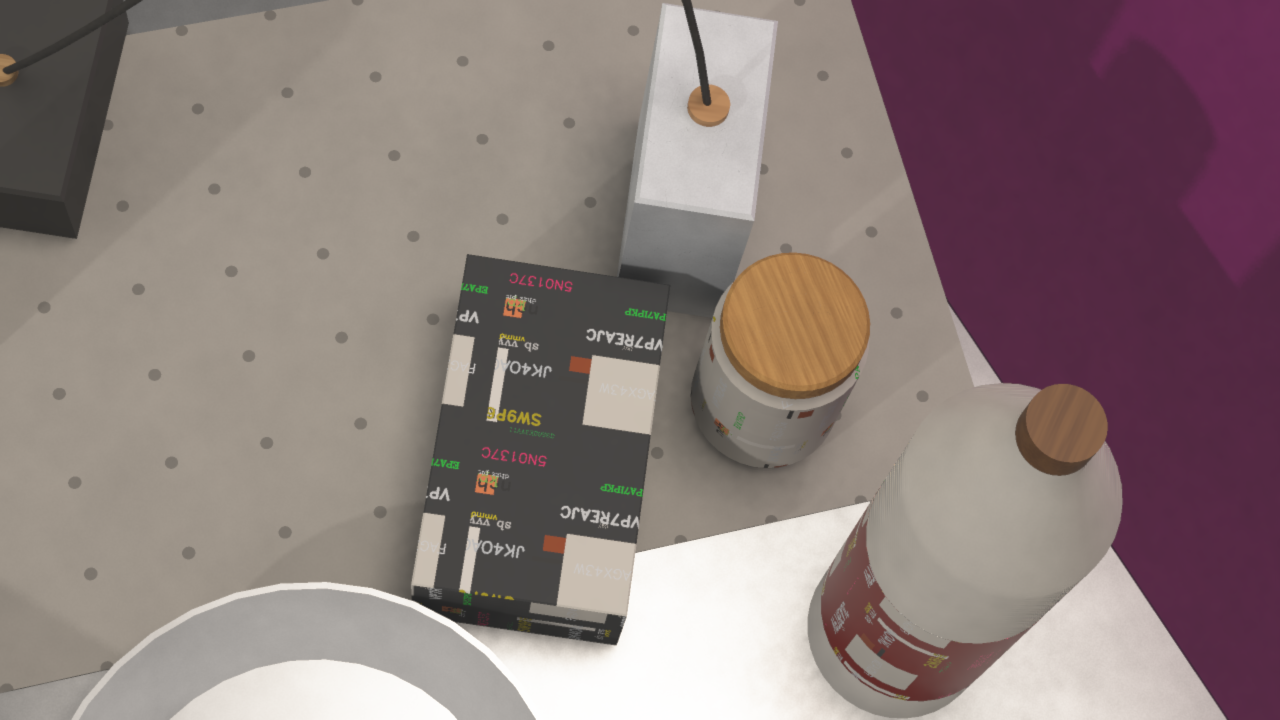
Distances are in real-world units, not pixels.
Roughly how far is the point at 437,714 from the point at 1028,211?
1.987ft

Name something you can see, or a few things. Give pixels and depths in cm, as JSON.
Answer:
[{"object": "box", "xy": [541, 450], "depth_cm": 104.4}]

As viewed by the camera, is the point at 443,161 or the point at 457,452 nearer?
the point at 457,452

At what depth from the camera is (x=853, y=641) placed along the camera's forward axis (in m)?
1.008

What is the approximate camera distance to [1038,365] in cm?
156.6

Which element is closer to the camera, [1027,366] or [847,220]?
[847,220]

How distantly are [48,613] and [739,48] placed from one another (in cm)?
42.3

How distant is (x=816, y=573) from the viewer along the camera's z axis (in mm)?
1099

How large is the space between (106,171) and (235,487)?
7.22 inches

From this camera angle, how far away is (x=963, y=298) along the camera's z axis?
5.339ft

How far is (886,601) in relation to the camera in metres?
0.939

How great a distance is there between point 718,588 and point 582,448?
0.349 ft

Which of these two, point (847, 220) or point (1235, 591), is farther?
point (1235, 591)

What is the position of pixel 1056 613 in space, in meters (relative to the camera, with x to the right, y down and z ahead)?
(0.207, 0.126, 1.103)

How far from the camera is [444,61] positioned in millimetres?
1178

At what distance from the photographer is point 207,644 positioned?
1.031m

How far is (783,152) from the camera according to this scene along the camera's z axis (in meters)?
1.177

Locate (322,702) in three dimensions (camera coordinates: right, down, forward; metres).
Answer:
(-0.150, 0.162, 1.050)
